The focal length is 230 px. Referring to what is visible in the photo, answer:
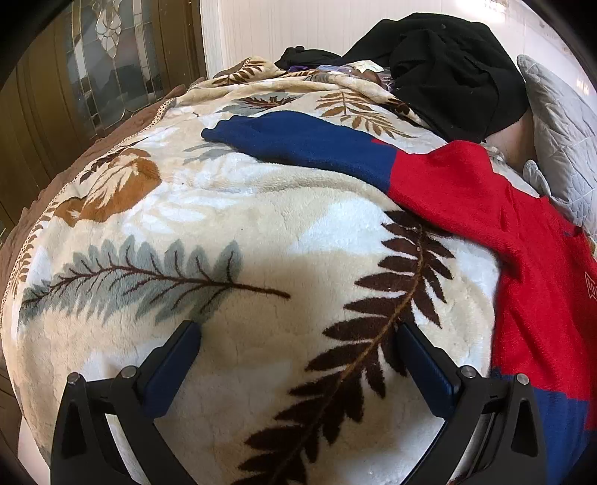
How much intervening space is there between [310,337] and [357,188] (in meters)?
0.100

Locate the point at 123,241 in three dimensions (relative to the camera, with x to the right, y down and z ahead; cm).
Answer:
(-12.8, -1.2, 13.3)

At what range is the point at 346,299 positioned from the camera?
10.9 cm

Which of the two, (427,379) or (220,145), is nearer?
(427,379)

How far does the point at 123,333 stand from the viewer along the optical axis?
0.304ft

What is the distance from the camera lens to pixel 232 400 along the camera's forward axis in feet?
0.266

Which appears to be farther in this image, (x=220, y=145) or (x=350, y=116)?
(x=350, y=116)

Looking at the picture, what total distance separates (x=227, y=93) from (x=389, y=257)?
457 mm

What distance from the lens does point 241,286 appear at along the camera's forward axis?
11.7 centimetres

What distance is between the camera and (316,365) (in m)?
0.091

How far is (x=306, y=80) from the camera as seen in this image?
1.204ft

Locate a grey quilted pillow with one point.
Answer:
(560, 131)

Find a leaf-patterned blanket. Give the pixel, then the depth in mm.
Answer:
[224, 209], 156 mm

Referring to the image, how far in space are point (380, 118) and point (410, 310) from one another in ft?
0.978

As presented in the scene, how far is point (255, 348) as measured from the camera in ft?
0.317

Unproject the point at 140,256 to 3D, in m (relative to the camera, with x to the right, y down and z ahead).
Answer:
(-0.104, 0.000, 0.126)

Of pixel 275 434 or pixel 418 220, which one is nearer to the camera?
pixel 275 434

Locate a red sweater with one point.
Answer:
[522, 261]

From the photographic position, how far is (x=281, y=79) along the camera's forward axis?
14.81 inches

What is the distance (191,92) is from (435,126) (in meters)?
0.453
